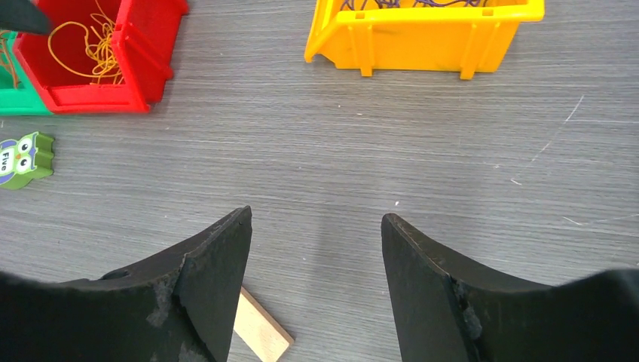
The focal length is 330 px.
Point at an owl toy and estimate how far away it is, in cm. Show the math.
Pixel: (25, 154)
Opposite edges: (27, 135), (27, 183)
Apparent size = 183 - 135 = 48 px
True size ≈ 5.4 cm
Distance from the camera = focal length * true size / apparent size = 330 * 5.4 / 48 = 37.1 cm
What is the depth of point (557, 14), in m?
0.29
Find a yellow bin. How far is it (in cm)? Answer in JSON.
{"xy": [414, 37], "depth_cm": 25.4}
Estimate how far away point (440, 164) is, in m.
0.28
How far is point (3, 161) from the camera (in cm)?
35.6
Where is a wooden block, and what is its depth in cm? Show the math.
Pixel: (258, 329)
Opposite edges: (243, 339), (269, 314)
Apparent size = sqrt((269 - 243)^2 + (339 - 314)^2) = 36 px
True size ≈ 2.7 cm
Distance from the camera = focal length * true size / apparent size = 330 * 2.7 / 36 = 24.8 cm
